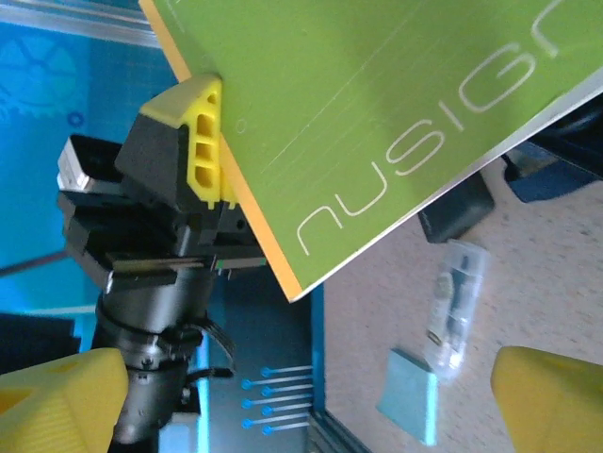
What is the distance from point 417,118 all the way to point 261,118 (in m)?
0.07

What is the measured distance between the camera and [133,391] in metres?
0.19

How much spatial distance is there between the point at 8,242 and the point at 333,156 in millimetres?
659

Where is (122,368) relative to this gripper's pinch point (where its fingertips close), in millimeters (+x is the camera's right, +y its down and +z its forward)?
(-48, 1, 1)

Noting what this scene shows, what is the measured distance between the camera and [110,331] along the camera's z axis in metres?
0.19

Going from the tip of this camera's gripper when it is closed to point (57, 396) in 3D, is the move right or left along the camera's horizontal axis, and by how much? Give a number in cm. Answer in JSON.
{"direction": "left", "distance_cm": 4.9}

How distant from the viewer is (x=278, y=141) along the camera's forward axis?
0.16m

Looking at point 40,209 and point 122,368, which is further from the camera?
point 40,209

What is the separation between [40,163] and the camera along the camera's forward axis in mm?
611

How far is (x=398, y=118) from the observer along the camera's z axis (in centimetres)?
12.7

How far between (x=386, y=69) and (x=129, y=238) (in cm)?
13.3

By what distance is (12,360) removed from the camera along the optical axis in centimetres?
17.3

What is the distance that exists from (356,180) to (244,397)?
2.199ft

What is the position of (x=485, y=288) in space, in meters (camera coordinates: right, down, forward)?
(0.161, 0.051, 0.323)

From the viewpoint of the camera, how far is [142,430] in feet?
0.65

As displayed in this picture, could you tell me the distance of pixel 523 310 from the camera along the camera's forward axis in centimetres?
28.8

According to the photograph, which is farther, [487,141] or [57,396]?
[487,141]

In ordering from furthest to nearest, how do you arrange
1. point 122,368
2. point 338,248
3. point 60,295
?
point 60,295 > point 338,248 > point 122,368

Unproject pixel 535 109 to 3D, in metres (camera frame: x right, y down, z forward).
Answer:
(0.066, -0.034, 0.103)

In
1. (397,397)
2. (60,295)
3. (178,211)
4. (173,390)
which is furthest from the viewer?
(60,295)

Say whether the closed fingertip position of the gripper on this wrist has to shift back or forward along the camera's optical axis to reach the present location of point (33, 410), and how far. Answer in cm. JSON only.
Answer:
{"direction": "back", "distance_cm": 2.9}

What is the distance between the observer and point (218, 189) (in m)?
0.18

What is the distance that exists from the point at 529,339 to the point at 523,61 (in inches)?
9.75

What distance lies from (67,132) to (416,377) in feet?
2.18

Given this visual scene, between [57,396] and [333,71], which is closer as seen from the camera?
[57,396]

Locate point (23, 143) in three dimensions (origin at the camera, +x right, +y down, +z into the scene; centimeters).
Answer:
(-46.3, -14.3, 60.4)

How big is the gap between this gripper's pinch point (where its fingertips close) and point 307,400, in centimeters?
71.6
